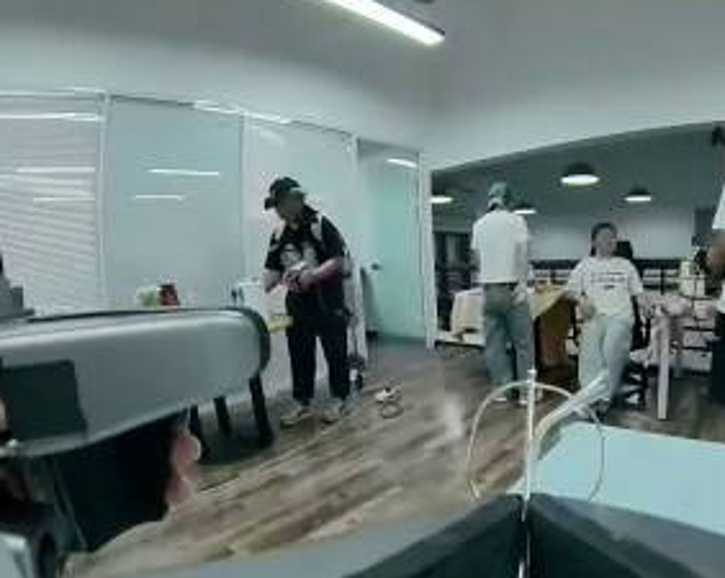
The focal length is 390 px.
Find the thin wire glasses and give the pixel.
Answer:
(536, 427)

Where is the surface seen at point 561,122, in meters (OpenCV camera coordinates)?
(1.717, -1.605, 3.110)

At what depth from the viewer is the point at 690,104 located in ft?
6.991

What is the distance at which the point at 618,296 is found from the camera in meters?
2.081

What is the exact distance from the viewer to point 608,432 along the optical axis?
508 mm

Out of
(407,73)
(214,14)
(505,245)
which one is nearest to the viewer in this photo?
(505,245)

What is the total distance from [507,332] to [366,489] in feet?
4.535

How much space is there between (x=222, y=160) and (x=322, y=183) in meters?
0.938

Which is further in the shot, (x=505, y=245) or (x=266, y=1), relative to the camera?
(x=266, y=1)

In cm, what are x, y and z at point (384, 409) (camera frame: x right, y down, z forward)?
(12.7, 86.6, 279.8)

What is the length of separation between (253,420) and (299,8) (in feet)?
11.401

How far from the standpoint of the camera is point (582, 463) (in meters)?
0.451

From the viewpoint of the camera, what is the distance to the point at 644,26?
233.4 cm

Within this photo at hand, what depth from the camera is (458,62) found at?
158.71 inches

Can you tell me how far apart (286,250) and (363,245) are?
2.092 m

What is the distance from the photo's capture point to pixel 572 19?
9.381ft

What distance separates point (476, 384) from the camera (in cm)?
303.8

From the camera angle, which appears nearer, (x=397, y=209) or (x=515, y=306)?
(x=515, y=306)
